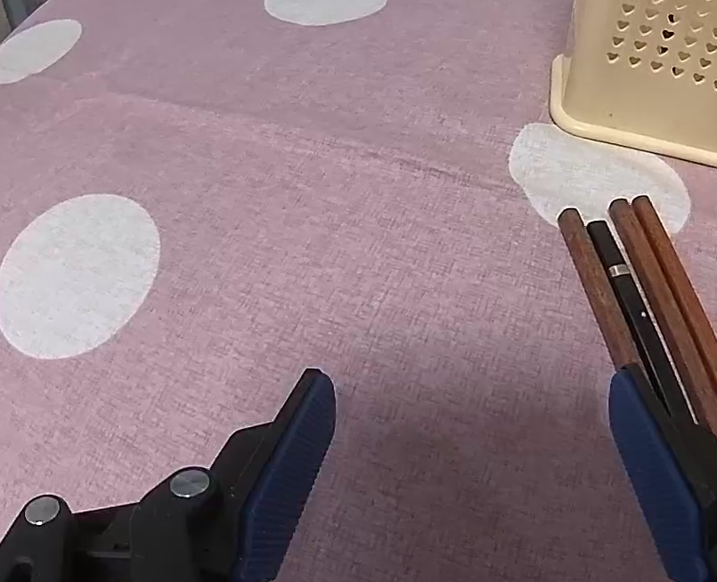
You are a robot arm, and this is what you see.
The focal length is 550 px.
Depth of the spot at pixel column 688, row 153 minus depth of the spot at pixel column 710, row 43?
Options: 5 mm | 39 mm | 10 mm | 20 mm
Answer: 39 mm
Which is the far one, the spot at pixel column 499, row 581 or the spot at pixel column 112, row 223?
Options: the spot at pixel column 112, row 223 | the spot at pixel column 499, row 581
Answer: the spot at pixel column 112, row 223
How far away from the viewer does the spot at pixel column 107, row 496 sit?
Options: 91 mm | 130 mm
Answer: 130 mm
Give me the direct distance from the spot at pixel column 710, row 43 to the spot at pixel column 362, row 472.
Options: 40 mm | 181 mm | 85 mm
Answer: 181 mm
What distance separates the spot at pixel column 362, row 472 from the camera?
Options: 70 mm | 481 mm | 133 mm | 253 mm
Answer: 133 mm
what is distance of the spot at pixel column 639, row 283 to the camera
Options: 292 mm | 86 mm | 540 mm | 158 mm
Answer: 158 mm
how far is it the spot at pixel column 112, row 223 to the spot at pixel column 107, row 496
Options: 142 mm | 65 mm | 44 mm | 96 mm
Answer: 96 mm
